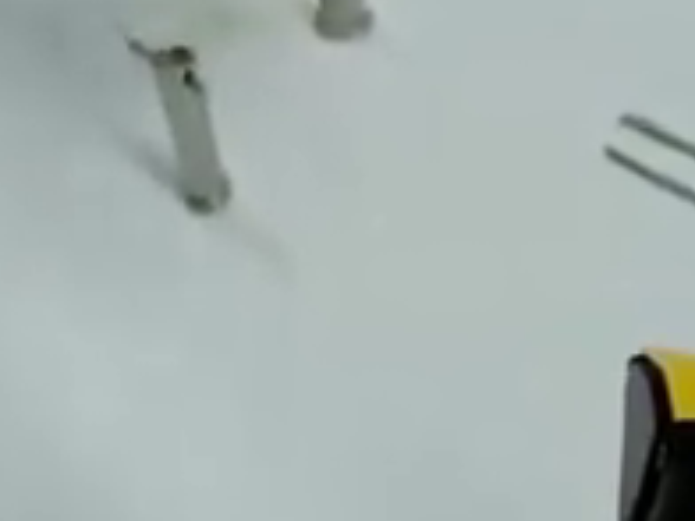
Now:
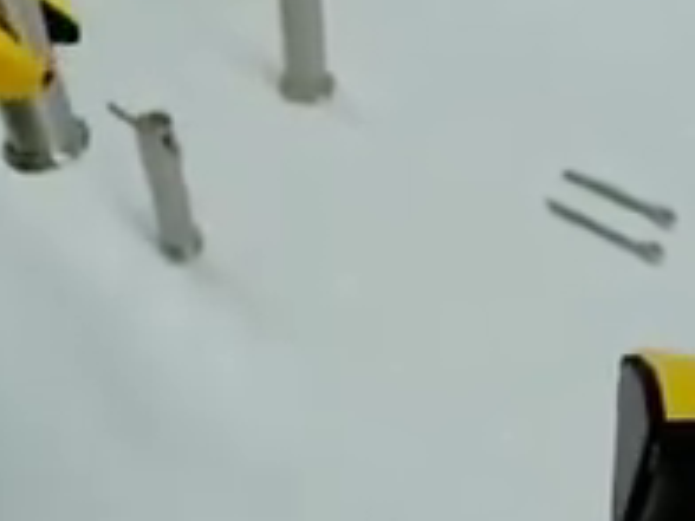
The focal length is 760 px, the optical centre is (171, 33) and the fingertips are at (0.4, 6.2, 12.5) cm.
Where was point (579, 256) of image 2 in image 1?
[635, 208]
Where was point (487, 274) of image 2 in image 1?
[538, 226]
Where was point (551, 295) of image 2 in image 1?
[600, 250]
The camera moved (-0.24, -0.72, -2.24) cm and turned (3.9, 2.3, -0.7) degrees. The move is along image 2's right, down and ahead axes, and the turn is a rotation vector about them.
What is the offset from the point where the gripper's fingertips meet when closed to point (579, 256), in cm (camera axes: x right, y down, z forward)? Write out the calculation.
Match in image 1: (635, 208)
Lens distortion: too large to triangulate
Estimated depth ≈ 24.1 cm
Right of the camera ≈ 14.9 cm
Down from the camera ≈ 8.2 cm
Offset = (right, down, depth) - fingertips = (14.9, 8.2, 24.1) - (0.4, 6.2, 12.5) = (14.5, 2.0, 11.6) cm
Between the fingers? no
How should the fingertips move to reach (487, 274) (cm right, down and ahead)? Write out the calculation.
Match in image 1: (538, 226)
Lens distortion: too large to triangulate
Estimated depth ≈ 24.4 cm
Right of the camera ≈ 11.2 cm
Down from the camera ≈ 8.6 cm
Offset = (right, down, depth) - fingertips = (11.2, 8.6, 24.4) - (0.4, 6.2, 12.5) = (10.8, 2.4, 11.9) cm
Between the fingers? no
